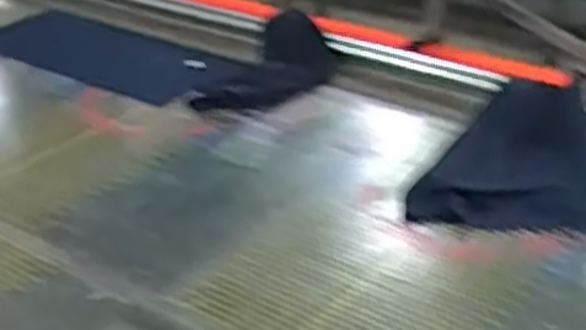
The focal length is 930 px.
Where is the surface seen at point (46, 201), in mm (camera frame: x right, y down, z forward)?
(-334, 49, 1249)

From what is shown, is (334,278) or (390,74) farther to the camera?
(390,74)

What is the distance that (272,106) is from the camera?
1391mm

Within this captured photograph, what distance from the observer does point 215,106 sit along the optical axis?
134.0 cm

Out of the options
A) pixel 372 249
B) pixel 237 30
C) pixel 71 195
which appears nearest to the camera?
pixel 372 249

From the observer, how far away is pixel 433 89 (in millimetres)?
1402

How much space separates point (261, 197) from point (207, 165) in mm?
77

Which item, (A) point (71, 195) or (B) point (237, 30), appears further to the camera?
(B) point (237, 30)

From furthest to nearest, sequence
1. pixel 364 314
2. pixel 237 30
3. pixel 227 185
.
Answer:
1. pixel 237 30
2. pixel 227 185
3. pixel 364 314

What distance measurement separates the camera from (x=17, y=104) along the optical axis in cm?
153.0

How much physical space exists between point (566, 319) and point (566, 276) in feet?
0.26

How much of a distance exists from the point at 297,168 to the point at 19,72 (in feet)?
1.82

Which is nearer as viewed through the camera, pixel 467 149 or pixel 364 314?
pixel 364 314

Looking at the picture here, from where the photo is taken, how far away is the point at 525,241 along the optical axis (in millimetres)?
1030

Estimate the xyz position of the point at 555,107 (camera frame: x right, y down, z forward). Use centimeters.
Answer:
(33.2, -7.2, 120.0)

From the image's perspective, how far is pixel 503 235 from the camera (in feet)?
3.39

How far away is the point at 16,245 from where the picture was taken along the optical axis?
104.3 cm

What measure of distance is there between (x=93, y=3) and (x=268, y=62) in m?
0.72

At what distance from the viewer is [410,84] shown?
1.42 metres

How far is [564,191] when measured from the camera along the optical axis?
106.5 cm

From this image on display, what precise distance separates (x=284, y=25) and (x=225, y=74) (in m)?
0.12

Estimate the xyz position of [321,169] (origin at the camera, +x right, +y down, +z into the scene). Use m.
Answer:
(0.038, 0.006, 1.262)

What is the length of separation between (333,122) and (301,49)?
0.622 feet
